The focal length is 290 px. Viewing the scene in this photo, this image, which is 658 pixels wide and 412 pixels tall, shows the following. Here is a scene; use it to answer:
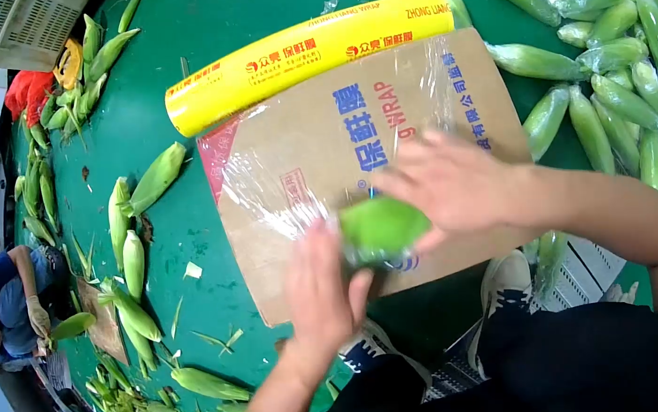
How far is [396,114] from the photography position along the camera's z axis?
338mm

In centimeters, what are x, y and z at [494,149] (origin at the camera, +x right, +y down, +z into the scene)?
(20.4, -7.2, 31.1)

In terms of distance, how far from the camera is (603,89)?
0.335 m

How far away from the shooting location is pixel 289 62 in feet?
1.095

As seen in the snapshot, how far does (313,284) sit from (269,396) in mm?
164

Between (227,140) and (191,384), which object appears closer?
(227,140)

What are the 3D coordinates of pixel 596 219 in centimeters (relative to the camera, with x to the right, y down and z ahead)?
(26.3, 1.3, 19.2)

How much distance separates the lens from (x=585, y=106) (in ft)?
1.262

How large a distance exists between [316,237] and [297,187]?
0.098 meters

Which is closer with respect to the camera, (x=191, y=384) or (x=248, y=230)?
(x=248, y=230)

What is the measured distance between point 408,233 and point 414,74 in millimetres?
198

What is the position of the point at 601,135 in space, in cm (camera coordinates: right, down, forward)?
(56.0, -15.3, 38.4)

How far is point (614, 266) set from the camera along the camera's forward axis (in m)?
0.426

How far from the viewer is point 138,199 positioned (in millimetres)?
601

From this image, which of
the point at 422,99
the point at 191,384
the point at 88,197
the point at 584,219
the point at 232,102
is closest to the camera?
the point at 584,219

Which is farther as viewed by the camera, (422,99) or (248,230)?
(248,230)

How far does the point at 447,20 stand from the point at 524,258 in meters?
0.450

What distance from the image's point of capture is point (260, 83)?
346 millimetres

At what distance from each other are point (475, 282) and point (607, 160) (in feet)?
1.341

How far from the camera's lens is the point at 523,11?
435 mm

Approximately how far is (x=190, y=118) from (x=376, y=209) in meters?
0.282

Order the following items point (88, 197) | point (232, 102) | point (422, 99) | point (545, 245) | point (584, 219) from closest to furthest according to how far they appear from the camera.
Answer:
point (584, 219)
point (422, 99)
point (232, 102)
point (545, 245)
point (88, 197)

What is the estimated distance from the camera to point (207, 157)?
0.389 metres
